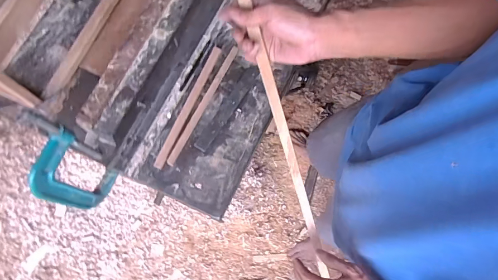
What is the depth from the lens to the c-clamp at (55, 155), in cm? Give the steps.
Edge pixels: (27, 120), (118, 173)
Physical size across the line of sight ~ 18.5 cm
Size in pixels = sqrt((118 - 27)**2 + (173 - 120)**2) = 105 px
Focal length ~ 320 px
Distance from the camera = focal length * physical size / size in pixels = 320 * 18.5 / 105 = 56.4 cm
